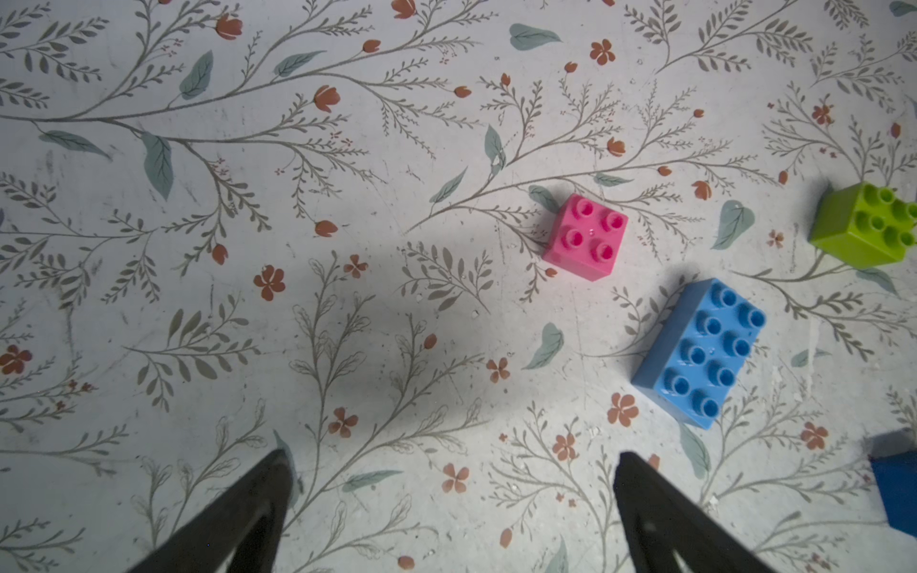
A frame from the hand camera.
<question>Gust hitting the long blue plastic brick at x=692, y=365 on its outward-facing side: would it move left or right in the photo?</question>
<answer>left</answer>
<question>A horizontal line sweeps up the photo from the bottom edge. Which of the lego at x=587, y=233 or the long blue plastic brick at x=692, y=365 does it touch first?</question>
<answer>the long blue plastic brick</answer>
